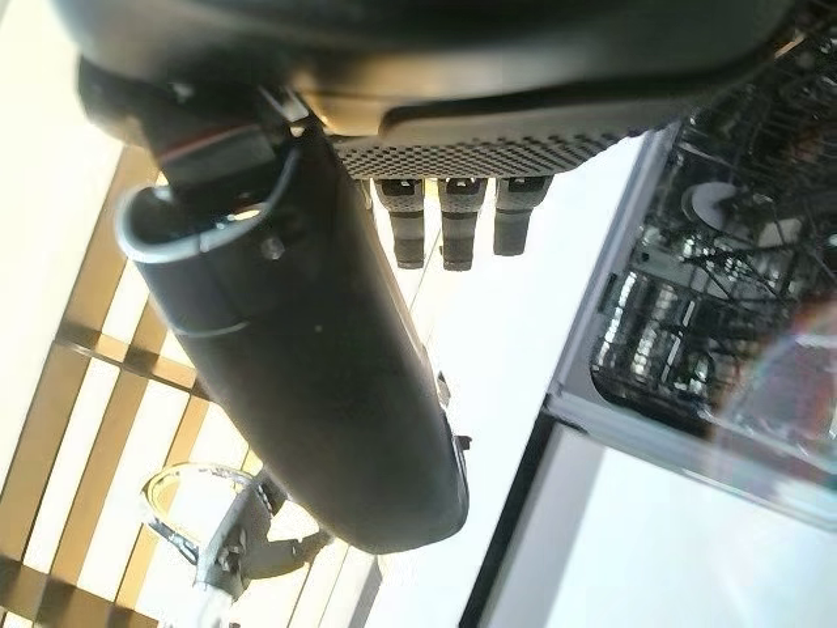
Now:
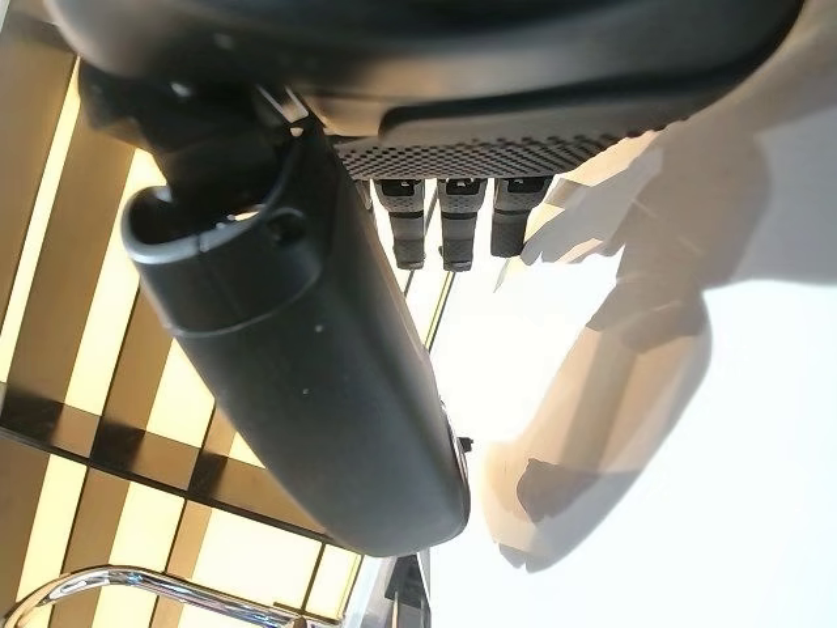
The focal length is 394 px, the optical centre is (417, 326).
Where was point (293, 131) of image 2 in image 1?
on the gripper
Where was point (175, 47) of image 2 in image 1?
on the gripper
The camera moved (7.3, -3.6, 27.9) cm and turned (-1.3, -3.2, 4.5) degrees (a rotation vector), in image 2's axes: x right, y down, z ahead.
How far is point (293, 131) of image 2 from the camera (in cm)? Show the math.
Match in image 1: it moves with the camera, so can't triangulate
Estimated depth ≈ 5.0 cm
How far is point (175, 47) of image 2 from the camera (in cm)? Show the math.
Match in image 1: it moves with the camera, so can't triangulate
Estimated depth ≈ 4.0 cm
